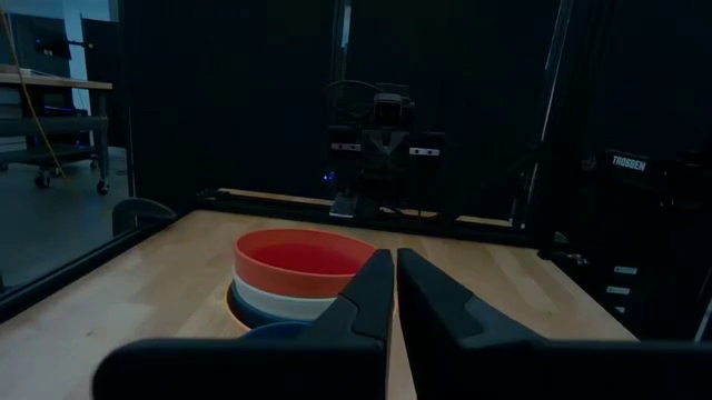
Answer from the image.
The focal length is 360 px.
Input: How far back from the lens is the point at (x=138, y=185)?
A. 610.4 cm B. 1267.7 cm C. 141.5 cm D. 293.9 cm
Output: C
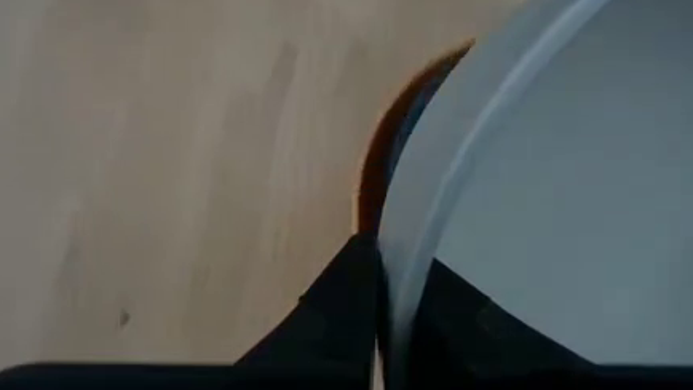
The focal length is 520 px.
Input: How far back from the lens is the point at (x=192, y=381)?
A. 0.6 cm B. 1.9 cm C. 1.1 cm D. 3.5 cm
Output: D
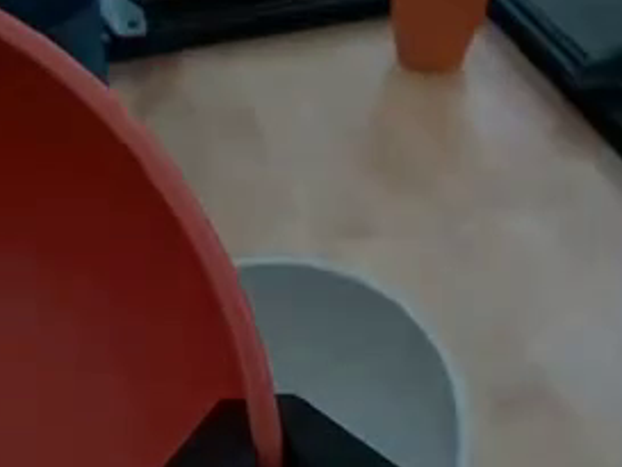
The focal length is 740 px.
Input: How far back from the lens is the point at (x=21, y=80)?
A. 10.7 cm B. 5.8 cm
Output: A
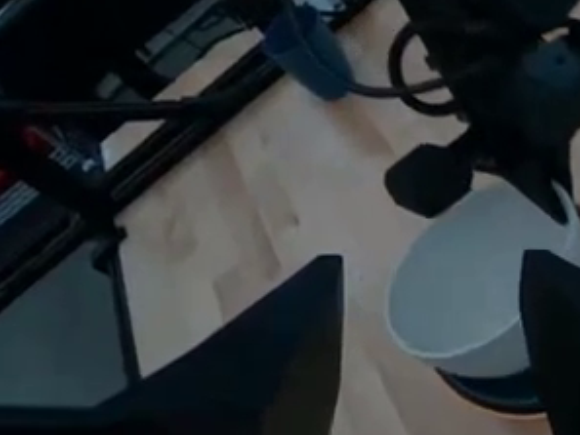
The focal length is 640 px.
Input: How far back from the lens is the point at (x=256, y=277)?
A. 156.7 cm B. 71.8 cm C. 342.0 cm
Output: B
